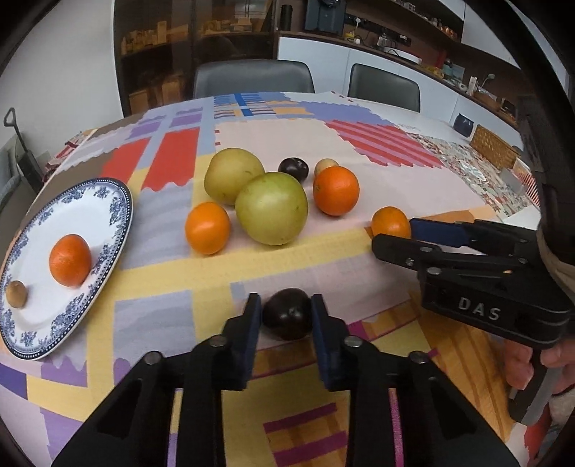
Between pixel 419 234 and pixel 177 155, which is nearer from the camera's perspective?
pixel 419 234

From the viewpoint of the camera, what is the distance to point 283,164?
0.620ft

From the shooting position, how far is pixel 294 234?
0.145 m

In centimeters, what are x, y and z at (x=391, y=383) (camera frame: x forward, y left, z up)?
(6.3, -4.0, -5.2)

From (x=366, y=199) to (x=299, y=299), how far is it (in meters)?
0.139

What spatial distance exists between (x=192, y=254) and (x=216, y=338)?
0.277ft

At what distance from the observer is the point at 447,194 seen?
0.776 feet

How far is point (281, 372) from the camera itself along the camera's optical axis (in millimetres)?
103

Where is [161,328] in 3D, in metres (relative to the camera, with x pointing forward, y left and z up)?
(0.110, 0.074, -0.050)

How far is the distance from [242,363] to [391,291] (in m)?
0.114

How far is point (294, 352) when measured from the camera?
11.1cm

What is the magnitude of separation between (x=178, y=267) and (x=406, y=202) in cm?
22.5

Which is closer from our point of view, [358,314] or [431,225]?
[358,314]

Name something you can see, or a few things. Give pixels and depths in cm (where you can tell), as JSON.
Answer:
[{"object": "small brown fruit", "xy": [16, 294]}, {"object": "dark plum", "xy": [288, 314], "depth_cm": 10.6}, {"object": "large green fruit", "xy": [271, 208], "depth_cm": 12.9}, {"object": "pale tan fruit", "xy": [325, 165]}, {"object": "big orange", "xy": [336, 190], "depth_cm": 15.7}]

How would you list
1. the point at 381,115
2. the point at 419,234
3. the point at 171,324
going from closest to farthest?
1. the point at 171,324
2. the point at 419,234
3. the point at 381,115

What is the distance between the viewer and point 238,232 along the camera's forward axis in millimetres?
163

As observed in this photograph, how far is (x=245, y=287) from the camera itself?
135mm

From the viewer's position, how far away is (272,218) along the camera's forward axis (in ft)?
0.428
